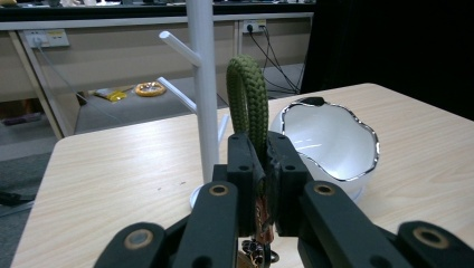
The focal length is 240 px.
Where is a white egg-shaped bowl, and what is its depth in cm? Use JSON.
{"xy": [329, 139], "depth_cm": 35.2}
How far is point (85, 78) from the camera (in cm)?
137.8
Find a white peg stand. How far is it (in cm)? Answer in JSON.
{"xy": [202, 84], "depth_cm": 21.2}
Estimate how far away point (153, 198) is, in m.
0.32
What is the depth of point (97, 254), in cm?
25.5
